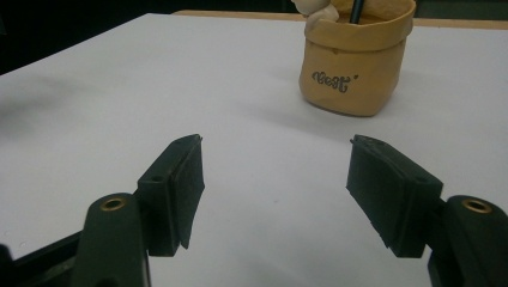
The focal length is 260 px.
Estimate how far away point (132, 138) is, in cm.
24.6
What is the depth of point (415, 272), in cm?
12.3
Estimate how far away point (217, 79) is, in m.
0.311
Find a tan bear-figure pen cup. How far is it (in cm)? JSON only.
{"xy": [354, 56], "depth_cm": 18.5}
